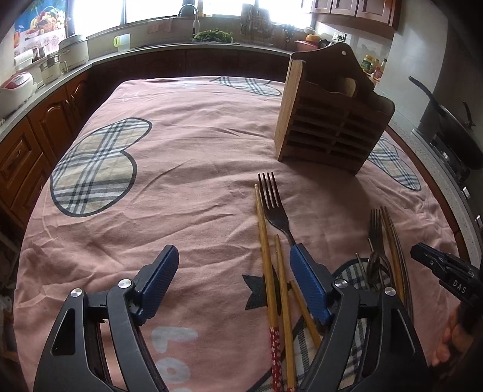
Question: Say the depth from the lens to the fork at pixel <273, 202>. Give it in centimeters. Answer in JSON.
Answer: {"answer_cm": 19.9}

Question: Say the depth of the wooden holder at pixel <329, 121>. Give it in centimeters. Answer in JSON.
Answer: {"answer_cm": 19.4}

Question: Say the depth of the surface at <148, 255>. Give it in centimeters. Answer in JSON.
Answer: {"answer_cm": 14.3}

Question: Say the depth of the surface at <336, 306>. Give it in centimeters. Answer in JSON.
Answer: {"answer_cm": 6.2}

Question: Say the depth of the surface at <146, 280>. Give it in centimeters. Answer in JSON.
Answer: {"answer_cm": 7.7}

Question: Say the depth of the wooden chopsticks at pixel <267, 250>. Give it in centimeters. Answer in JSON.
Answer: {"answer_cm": 16.0}

